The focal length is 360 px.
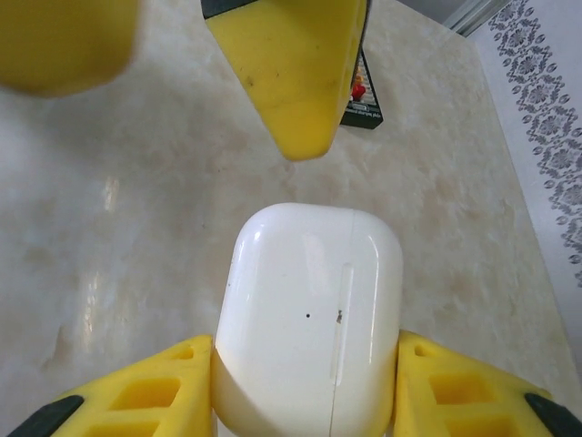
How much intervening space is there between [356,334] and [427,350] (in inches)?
0.68

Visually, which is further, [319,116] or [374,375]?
[319,116]

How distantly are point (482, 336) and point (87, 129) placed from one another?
0.461m

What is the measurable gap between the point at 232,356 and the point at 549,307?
588 mm

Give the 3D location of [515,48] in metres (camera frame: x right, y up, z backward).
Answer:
(0.395, 0.306, -0.625)

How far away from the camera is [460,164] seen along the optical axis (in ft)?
1.718

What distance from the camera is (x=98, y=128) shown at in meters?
0.281

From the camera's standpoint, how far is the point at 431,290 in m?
0.404

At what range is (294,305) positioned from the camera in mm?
82

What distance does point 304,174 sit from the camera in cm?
37.0

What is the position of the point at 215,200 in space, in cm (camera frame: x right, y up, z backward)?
(-6.6, 1.9, -31.0)

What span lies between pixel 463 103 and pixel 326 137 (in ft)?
1.889

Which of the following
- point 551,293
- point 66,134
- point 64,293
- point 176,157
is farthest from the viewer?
point 551,293

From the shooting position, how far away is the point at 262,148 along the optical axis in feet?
1.162

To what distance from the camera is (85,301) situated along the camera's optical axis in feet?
0.780

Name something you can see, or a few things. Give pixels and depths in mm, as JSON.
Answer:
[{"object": "closed white charging case", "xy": [309, 319], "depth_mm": 80}]

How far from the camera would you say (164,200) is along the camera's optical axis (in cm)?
28.8

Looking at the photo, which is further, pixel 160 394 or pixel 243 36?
pixel 243 36
